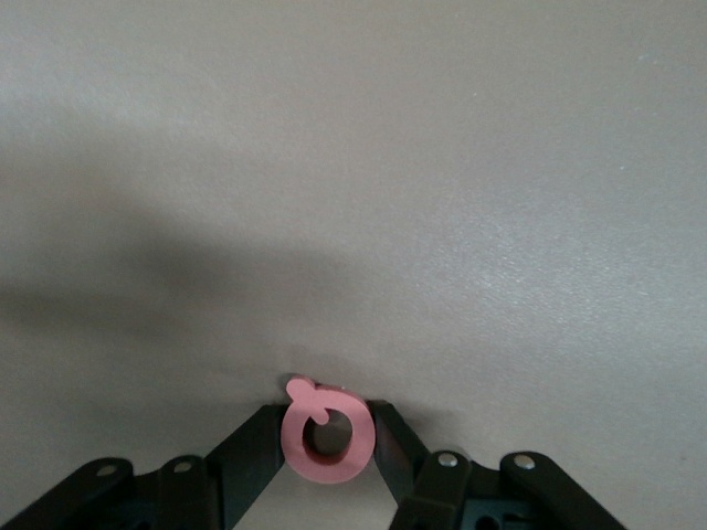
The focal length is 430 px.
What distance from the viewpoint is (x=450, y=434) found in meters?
0.15

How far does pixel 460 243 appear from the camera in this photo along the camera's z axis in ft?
0.51

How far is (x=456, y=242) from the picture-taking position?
155 millimetres

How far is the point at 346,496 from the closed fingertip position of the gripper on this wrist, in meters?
0.03

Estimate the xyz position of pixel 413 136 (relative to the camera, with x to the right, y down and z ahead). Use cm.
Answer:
(2.1, -4.7, 15.5)

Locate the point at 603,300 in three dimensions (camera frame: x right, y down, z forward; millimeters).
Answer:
(90, 12, 154)

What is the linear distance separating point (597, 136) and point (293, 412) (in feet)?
0.49

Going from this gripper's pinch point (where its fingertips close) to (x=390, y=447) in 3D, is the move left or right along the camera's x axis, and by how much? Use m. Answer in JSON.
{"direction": "right", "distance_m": 0.021}

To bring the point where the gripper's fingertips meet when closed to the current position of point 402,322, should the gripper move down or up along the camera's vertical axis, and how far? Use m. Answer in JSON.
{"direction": "up", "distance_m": 0.040}

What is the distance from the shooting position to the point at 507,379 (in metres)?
0.15

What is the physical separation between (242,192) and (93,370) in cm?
8.4

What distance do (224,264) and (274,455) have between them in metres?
0.07

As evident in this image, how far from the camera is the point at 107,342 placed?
6.03 inches

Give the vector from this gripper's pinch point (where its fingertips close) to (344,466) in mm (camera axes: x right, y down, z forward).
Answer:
(7, 9, -17)

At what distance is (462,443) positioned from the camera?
0.15 metres

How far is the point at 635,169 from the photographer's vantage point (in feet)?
0.51

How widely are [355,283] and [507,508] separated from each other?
0.275 feet

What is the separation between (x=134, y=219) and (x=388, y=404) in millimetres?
113

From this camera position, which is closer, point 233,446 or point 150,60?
point 233,446

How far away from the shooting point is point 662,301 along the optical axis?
155 mm

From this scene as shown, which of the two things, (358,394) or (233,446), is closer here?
(233,446)

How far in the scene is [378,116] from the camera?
0.15 metres

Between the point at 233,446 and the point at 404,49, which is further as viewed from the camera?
the point at 404,49

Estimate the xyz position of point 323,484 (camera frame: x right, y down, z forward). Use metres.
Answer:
(-0.012, 0.078, 0.152)

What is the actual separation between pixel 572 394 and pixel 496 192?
0.257ft
